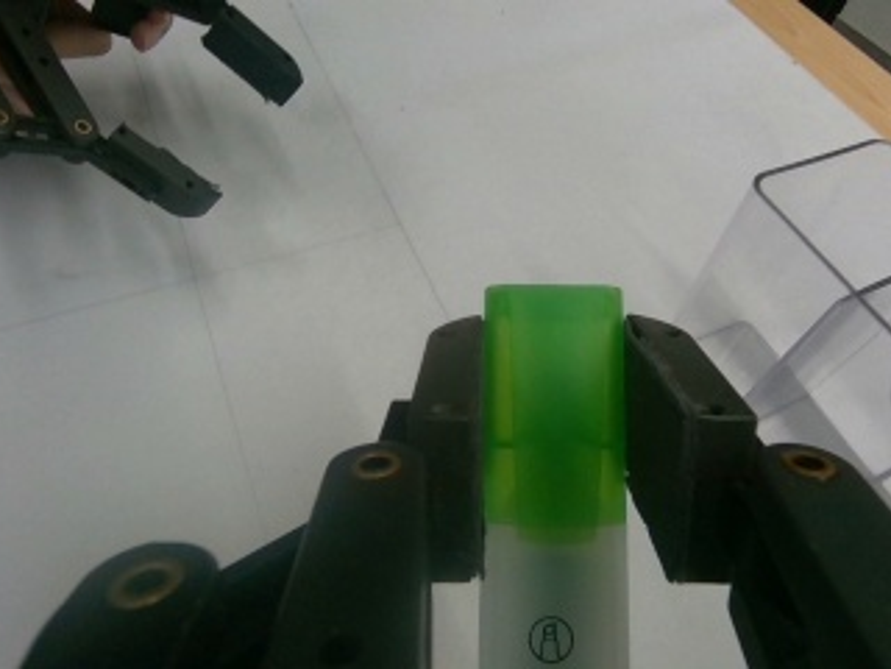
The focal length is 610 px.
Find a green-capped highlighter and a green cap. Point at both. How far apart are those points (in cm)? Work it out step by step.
Green-capped highlighter: pixel (555, 553), depth ≈ 7.9 cm
Green cap: pixel (552, 324), depth ≈ 8.5 cm
Offset in the image plane ≈ 3.0 cm
Depth offset = 8.5 - 7.9 = 0.6 cm
Total distance = √(offset in the image plane² + depth offset²) = √(3.0² + 0.6²) = 3.1 cm
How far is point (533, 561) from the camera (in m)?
0.08
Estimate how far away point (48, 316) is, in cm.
23.6
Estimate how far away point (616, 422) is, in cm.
8.4
